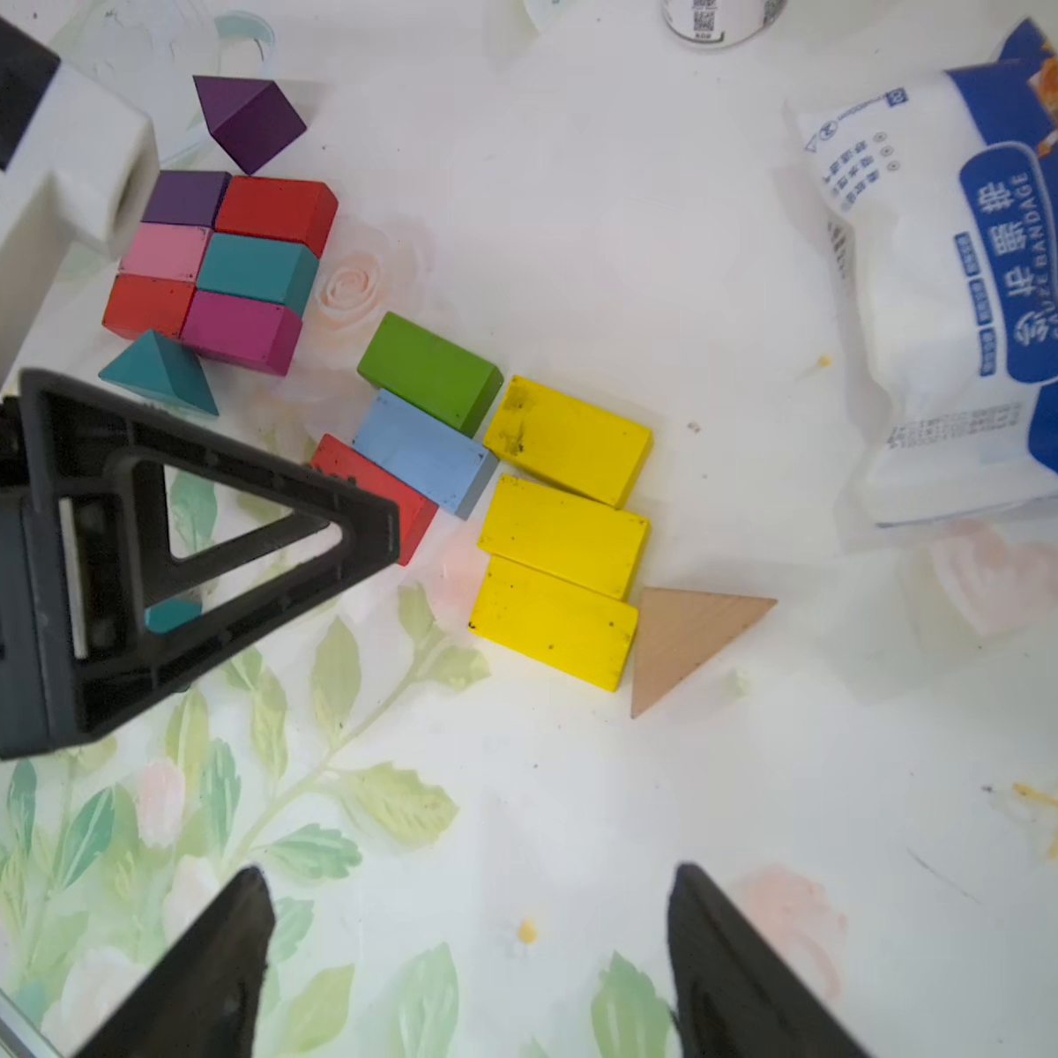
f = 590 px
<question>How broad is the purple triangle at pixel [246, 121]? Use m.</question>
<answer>0.042</answer>
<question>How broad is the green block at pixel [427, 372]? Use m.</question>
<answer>0.030</answer>
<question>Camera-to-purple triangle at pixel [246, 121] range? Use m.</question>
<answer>0.303</answer>
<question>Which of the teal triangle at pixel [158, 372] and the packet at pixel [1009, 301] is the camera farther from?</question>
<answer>teal triangle</answer>
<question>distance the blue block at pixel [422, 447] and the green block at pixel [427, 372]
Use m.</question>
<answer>0.032</answer>
